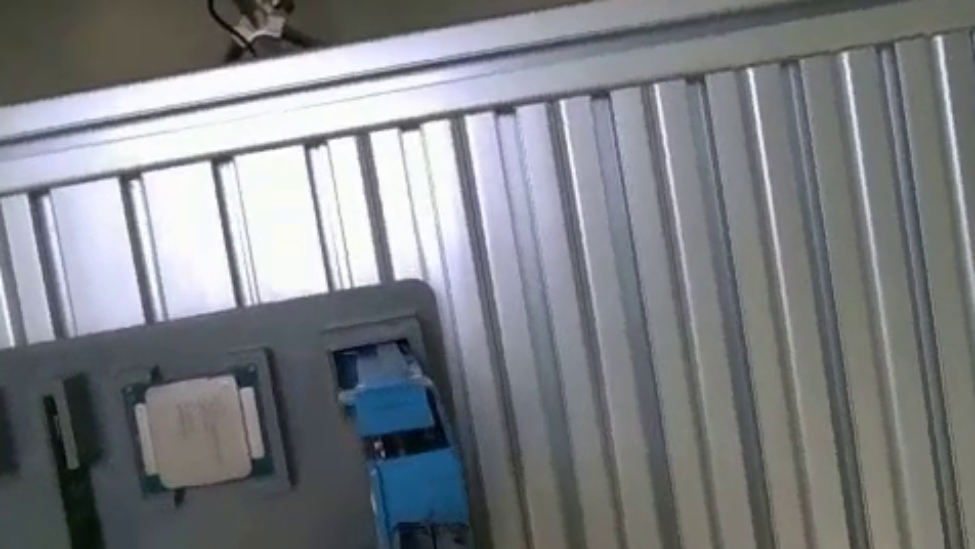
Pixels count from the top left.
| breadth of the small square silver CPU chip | 4 cm |
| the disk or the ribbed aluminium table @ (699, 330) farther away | the ribbed aluminium table |
